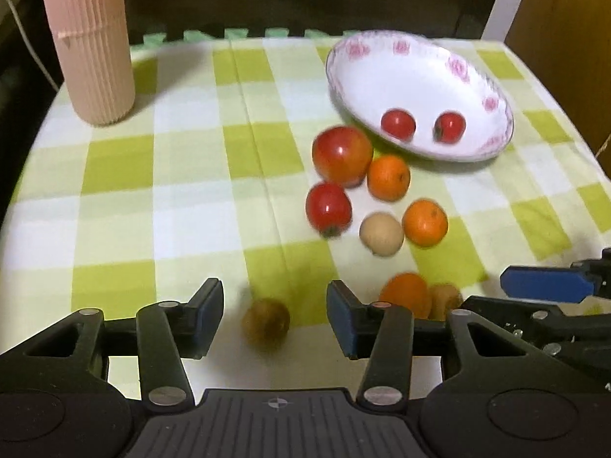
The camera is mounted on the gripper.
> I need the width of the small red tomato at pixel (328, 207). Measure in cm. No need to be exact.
3 cm.
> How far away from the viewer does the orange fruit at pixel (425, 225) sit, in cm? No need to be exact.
23 cm.
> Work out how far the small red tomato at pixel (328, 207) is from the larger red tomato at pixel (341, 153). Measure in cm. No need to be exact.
4 cm.
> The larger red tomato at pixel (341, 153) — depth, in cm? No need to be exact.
24 cm.
